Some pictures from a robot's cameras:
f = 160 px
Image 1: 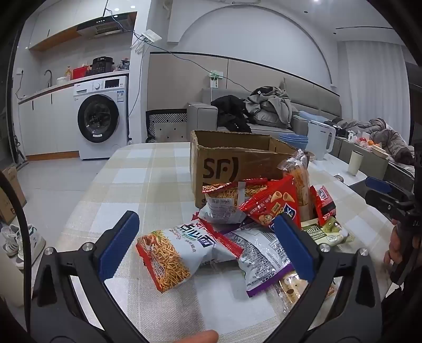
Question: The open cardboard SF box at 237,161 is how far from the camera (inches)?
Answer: 11.5 inches

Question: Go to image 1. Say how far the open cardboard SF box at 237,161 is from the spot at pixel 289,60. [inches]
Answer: 151.4 inches

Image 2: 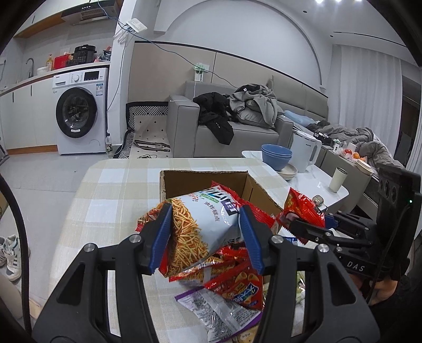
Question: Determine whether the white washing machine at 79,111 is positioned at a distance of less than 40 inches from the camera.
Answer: no

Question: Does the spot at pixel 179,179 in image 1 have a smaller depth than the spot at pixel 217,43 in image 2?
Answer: yes

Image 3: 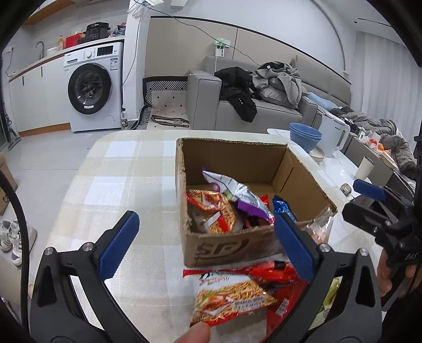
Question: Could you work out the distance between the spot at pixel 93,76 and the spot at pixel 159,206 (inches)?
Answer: 79.8 inches

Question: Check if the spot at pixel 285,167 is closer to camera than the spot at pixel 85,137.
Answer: yes

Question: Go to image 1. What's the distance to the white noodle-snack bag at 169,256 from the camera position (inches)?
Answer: 6.8 inches

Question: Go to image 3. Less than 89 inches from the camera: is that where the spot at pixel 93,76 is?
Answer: yes

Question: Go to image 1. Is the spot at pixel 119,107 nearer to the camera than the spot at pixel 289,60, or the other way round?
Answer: the spot at pixel 119,107

